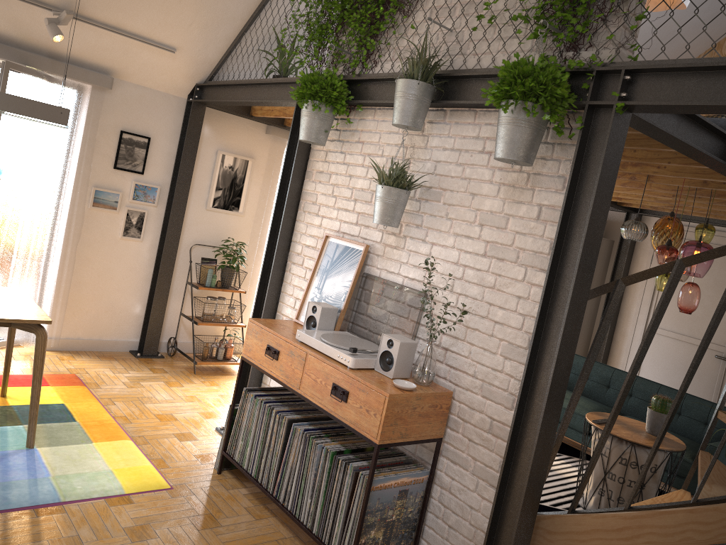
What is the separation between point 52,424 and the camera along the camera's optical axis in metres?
3.90

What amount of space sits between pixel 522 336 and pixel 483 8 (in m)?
1.69

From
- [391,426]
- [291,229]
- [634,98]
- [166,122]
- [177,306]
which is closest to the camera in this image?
[634,98]

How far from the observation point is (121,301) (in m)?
5.67

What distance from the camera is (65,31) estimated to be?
4.78m

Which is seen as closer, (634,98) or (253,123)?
(634,98)

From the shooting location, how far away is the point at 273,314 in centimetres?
433

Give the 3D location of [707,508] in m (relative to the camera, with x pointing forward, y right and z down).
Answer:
(2.34, 1.28, 0.98)

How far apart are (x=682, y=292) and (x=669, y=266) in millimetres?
2329

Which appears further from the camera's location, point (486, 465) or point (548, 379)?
point (486, 465)

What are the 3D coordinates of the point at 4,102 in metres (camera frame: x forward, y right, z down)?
(3.48, -1.98, -0.79)

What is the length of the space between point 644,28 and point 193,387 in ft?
18.2

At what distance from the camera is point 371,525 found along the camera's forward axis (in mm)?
2870

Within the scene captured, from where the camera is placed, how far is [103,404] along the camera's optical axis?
4429 millimetres

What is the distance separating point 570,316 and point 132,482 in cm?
247

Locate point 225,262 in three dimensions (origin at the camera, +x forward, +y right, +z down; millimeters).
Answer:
(6253, -1366, 163)

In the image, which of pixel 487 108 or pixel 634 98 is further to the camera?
pixel 487 108

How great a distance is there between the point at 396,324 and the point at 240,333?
3431 mm

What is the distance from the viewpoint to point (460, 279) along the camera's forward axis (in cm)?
313

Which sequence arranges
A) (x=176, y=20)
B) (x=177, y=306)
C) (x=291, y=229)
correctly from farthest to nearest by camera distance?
1. (x=177, y=306)
2. (x=176, y=20)
3. (x=291, y=229)

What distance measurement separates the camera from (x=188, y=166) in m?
5.65

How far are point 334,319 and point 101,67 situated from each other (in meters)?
3.17

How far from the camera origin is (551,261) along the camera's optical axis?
8.66 ft
